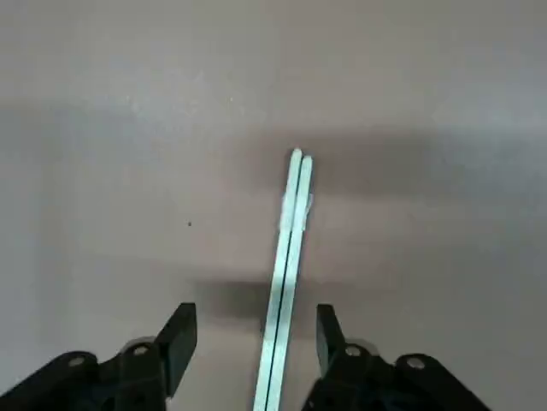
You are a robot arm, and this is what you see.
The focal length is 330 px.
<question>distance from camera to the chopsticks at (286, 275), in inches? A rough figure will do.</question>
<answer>about 7 in</answer>
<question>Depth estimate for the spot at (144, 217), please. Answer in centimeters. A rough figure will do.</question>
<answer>about 18 cm</answer>
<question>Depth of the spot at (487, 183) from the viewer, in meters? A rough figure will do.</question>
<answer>about 0.16 m</answer>
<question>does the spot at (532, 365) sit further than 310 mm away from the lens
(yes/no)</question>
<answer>no</answer>
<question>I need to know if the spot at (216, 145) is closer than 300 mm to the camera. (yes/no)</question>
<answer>yes</answer>
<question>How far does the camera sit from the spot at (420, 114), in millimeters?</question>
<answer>about 159 mm</answer>
